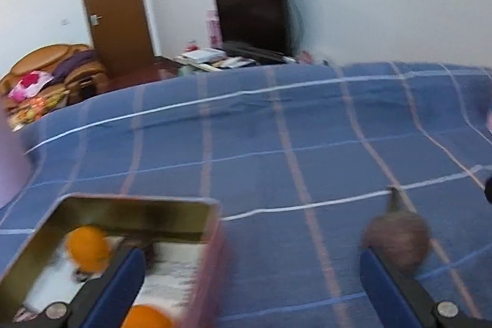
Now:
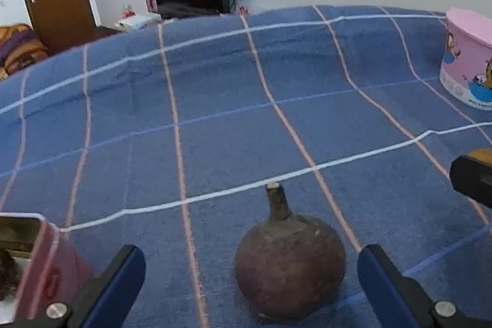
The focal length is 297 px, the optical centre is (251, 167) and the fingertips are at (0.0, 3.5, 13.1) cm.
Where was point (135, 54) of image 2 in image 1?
[249, 89]
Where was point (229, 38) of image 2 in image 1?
[328, 85]
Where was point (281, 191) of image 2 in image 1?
[395, 192]
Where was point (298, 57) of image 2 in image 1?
[381, 104]
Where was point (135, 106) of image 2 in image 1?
[251, 132]
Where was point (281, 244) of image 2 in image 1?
[401, 223]
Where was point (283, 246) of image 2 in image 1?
[402, 224]
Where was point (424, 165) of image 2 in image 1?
[475, 190]
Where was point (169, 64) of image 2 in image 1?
[279, 100]
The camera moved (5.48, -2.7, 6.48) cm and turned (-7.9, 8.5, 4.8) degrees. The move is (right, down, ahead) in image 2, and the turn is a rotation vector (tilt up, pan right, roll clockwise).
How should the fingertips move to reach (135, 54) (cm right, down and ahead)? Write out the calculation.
In image 1: (249, 89)
Lens distortion: too large to triangulate
Depth ≈ 27.2 cm
Right of the camera ≈ -11.8 cm
Down from the camera ≈ -11.6 cm
From the fingertips = (right, down, depth) - fingertips = (-11.8, -11.6, 27.2) - (0.0, 3.5, 13.1) = (-11.8, -15.1, 14.1) cm
Between the fingers? no
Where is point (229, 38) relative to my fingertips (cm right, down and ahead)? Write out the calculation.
In image 1: (328, 85)
Lens distortion: too large to triangulate
Depth ≈ 27.9 cm
Right of the camera ≈ -2.2 cm
Down from the camera ≈ -13.0 cm
From the fingertips = (right, down, depth) - fingertips = (-2.2, -13.0, 27.9) - (0.0, 3.5, 13.1) = (-2.2, -16.5, 14.8) cm
Between the fingers? no
